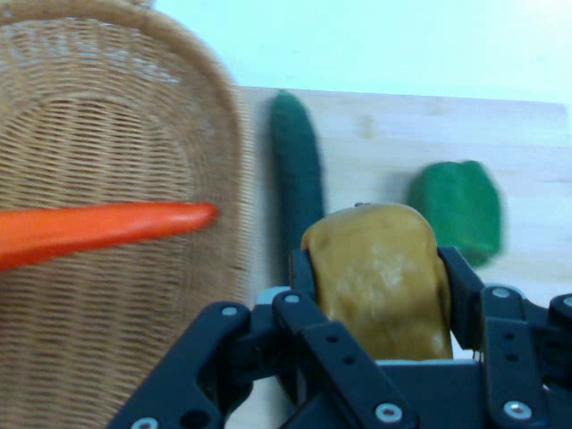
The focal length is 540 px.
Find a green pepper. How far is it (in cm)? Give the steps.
Position in the image: (456, 206)
Edges: (429, 165), (498, 251)
Size in pixels = sqrt((498 - 429)^2 + (251 - 165)^2) = 110 px
Actual size: about 8.0 cm
Depth = focal length * actual size / size in pixels = 540 * 8.0 / 110 = 39.3 cm
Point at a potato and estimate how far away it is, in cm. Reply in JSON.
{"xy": [383, 282], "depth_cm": 16.4}
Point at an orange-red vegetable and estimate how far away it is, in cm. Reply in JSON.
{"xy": [98, 231], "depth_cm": 36.8}
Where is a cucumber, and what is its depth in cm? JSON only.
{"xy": [297, 171], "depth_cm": 40.7}
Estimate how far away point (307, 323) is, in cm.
12.9
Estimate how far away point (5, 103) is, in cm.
41.9
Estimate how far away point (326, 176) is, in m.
0.445
